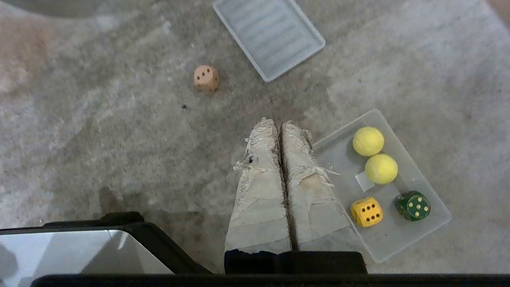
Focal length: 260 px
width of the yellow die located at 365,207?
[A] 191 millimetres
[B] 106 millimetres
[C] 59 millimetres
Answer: C
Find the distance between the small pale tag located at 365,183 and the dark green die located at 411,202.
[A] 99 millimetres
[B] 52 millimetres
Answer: A
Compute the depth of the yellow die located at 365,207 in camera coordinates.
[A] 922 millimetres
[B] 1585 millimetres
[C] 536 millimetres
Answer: C
